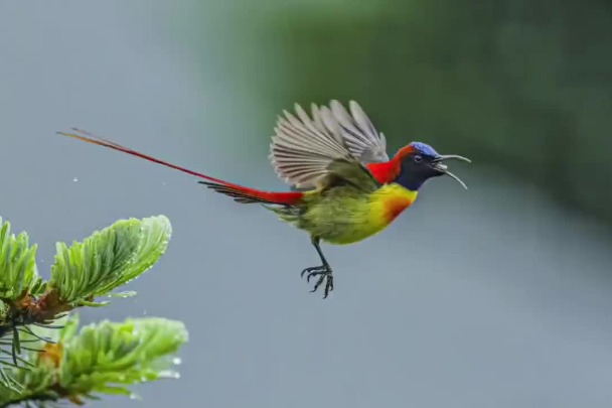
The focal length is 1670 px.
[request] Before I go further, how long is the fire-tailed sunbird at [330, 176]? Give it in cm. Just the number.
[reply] 17.0
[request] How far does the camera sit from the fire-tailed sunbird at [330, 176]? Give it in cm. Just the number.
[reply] 71.3
